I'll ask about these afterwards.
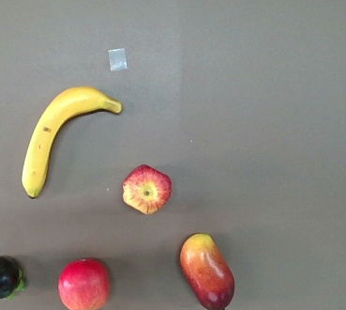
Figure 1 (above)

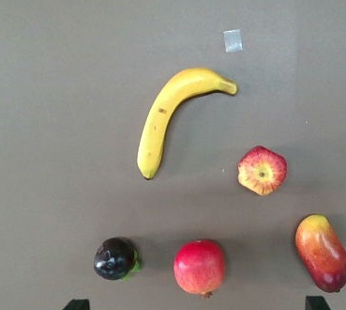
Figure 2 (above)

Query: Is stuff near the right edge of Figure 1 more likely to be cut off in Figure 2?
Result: yes
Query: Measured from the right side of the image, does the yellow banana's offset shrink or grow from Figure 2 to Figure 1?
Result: grow
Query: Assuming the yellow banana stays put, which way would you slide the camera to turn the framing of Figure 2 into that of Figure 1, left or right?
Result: right
